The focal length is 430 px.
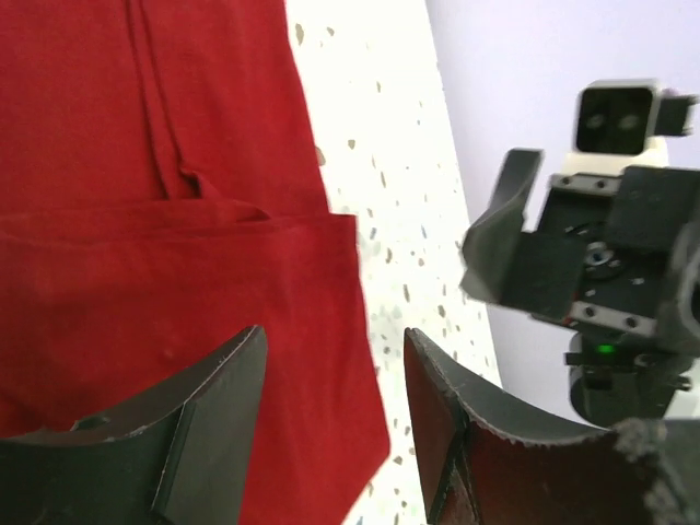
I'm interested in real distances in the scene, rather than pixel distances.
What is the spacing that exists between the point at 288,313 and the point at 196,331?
64mm

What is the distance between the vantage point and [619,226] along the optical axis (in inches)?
9.23

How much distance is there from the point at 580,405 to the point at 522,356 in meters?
0.41

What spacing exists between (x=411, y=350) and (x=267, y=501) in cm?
14.6

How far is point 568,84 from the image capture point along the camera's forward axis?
64.1cm

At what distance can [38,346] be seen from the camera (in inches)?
5.59

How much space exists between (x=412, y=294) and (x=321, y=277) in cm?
18.6

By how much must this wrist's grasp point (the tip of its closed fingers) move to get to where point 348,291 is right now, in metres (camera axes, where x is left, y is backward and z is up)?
(-0.002, -0.168, 0.006)

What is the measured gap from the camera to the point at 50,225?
155 millimetres

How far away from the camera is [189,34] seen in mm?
228

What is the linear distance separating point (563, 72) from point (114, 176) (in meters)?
0.67

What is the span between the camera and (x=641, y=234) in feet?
0.75

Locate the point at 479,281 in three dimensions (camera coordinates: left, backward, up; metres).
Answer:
(-0.064, -0.222, -0.008)

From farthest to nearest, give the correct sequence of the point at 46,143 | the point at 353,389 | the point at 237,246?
the point at 353,389 → the point at 237,246 → the point at 46,143

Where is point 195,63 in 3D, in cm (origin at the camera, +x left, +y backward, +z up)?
(8.7, -22.8, 10.9)

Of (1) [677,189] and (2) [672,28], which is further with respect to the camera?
(2) [672,28]

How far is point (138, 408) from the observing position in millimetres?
79

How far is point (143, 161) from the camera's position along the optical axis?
0.20 metres

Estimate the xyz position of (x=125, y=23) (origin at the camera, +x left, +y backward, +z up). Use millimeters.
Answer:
(109, -199, 114)

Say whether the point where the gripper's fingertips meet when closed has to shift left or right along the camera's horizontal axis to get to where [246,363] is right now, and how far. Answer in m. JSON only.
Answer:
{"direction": "left", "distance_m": 0.023}

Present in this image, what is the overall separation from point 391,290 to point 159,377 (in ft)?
0.86

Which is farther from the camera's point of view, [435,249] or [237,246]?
[435,249]

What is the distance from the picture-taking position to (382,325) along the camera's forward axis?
38.7cm

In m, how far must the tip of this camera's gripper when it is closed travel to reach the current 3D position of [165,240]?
0.09

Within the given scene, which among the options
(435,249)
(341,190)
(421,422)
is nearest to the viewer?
(421,422)

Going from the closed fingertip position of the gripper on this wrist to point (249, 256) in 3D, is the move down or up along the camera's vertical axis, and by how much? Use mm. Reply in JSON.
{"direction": "up", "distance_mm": 29}

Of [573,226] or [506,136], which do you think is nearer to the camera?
[573,226]
